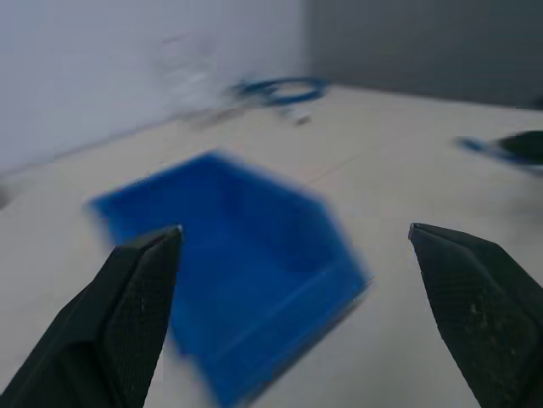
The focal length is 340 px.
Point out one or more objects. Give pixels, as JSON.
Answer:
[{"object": "bin", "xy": [254, 281]}]

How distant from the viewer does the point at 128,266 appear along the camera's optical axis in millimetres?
71

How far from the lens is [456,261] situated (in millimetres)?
77

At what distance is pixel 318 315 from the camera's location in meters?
0.206

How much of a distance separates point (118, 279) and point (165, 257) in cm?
2.0

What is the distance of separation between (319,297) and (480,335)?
14.2cm

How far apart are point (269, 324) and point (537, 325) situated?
0.481ft

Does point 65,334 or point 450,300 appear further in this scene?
point 450,300

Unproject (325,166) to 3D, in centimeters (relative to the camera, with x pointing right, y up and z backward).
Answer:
(7.4, 5.4, -45.9)

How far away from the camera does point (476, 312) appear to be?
71mm

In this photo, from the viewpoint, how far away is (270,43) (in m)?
0.833

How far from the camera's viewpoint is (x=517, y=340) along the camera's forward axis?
60mm

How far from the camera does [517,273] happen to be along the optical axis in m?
0.067

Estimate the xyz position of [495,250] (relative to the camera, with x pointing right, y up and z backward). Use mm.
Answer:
(50, -10, -74)

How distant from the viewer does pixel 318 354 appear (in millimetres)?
218
